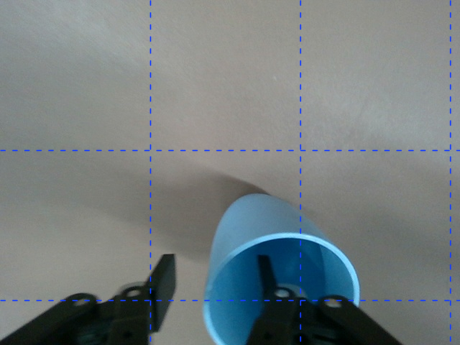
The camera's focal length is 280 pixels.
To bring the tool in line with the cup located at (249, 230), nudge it right.
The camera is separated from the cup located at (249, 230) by 128 mm.
